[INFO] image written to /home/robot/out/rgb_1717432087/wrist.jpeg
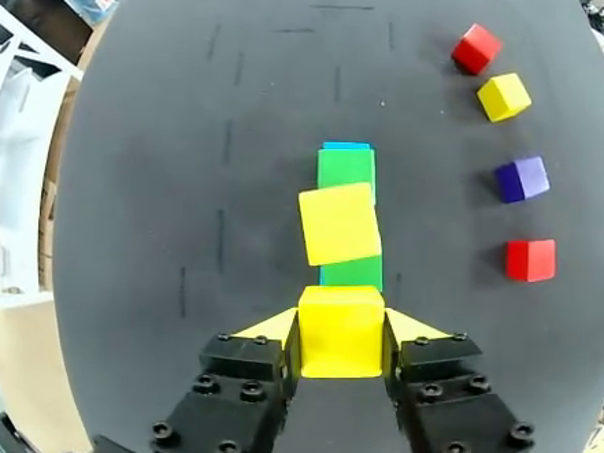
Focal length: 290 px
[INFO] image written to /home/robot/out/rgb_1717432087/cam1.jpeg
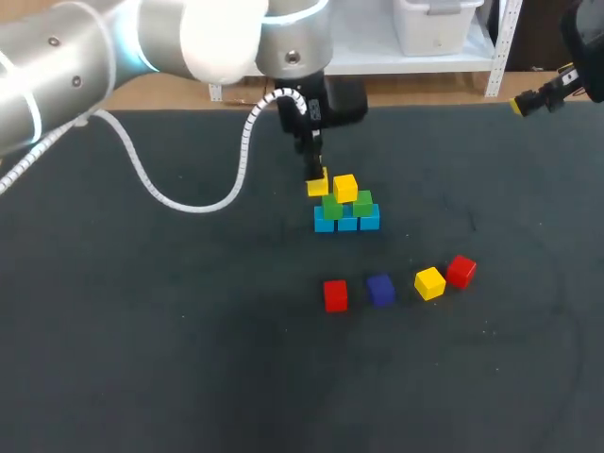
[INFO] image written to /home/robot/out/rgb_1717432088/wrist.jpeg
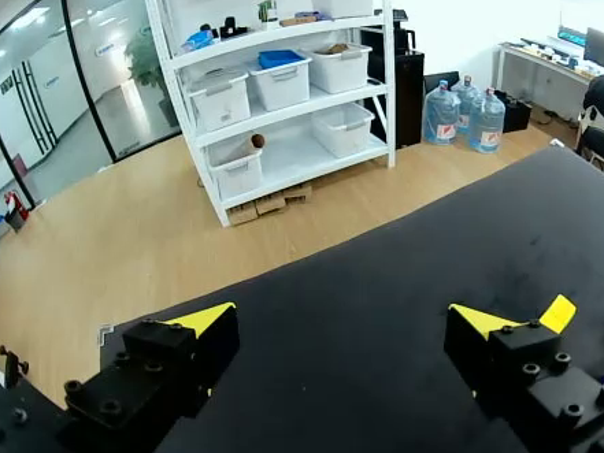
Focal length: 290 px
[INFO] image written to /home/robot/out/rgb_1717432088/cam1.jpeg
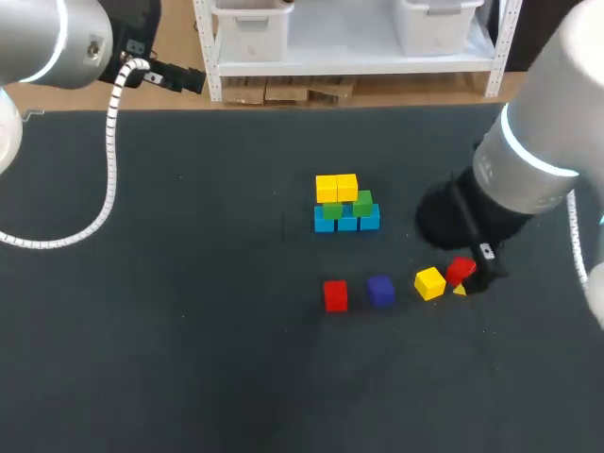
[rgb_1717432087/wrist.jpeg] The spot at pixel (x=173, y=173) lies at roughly 0.22 meters from the camera.
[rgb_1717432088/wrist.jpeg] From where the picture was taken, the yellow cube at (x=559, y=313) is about 0.21 meters away.
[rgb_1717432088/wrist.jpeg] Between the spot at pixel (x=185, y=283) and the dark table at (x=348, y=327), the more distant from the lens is the spot at pixel (x=185, y=283).
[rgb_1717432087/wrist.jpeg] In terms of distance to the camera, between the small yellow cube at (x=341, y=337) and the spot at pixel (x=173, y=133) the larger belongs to the spot at pixel (x=173, y=133).
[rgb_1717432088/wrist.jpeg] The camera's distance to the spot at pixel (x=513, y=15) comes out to 1.51 meters.
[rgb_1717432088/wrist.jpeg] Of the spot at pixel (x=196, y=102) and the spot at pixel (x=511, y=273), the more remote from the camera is the spot at pixel (x=196, y=102).
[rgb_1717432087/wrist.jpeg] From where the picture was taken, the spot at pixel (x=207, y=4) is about 0.22 meters away.
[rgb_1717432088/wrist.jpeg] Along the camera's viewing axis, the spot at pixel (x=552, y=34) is 1.46 meters out.
